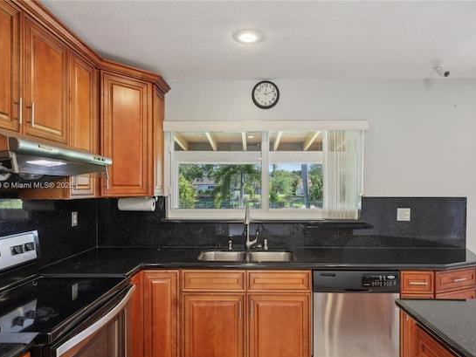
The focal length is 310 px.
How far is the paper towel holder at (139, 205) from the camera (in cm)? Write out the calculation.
Opposite edges: (117, 203), (155, 204)
True size ≈ 32.0 cm
Size in pixels = √((155 − 117)² + (204 − 203)²) = 38 px
Distance = focal length × true size ÷ size in pixels = 310 × 32.0 ÷ 38 = 261.1 cm
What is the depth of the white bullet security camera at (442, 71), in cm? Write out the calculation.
Opposite edges: (433, 66), (449, 76)
True size ≈ 13.7 cm
Size in pixels = √((449 − 433)² + (76 − 66)²) = 19 px
Distance = focal length × true size ÷ size in pixels = 310 × 13.7 ÷ 19 = 223.5 cm
